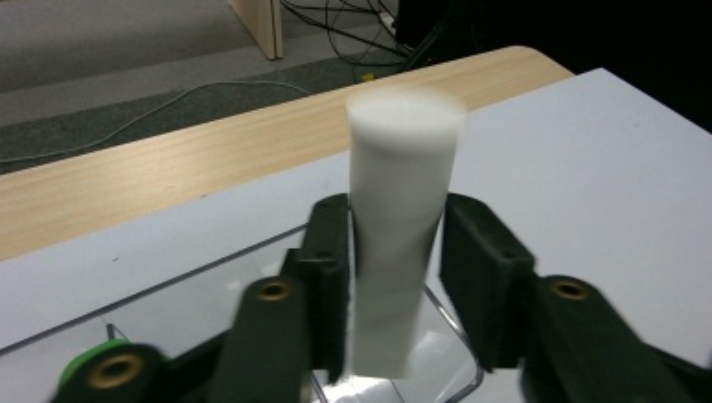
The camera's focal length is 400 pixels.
Prompt: Can you tell how far the white tabletop seen at 637,162 is from the camera? Use a full sentence.
Response: The white tabletop seen at 637,162 is at a depth of 30.6 cm.

Prompt: Depth reading at the point at 17,83? Use a full sentence.
Response: Relative to the camera, the point at 17,83 sits at a depth of 140.6 cm.

Prompt: Relative to the camera, is the point at 225,94 nearer than the point at 569,96? (Y/N)
Response: N.

